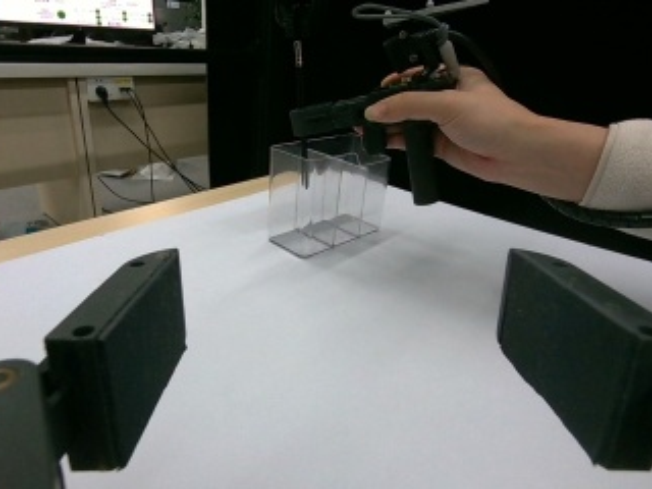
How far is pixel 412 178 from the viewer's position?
416 mm

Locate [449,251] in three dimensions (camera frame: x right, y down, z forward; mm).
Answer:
(134, 8, 491)

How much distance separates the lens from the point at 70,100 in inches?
55.81

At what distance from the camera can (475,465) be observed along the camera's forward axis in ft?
0.802

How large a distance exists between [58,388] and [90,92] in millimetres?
1660

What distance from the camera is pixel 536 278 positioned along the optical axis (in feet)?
0.300

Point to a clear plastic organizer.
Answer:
(329, 194)

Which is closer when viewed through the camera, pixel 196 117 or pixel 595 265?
pixel 595 265

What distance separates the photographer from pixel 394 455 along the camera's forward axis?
245mm

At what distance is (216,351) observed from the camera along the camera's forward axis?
30.7cm

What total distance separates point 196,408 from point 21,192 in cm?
216.2

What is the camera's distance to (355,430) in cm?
25.7

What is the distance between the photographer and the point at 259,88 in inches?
55.63

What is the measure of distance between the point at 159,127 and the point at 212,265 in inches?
56.71

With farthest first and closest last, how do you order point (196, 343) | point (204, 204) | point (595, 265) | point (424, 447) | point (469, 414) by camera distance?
point (204, 204), point (595, 265), point (196, 343), point (469, 414), point (424, 447)

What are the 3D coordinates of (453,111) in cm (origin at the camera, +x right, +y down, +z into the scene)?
(9.6, -10.1, 33.9)

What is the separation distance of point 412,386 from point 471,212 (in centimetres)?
37.2

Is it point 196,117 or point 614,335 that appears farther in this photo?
point 196,117
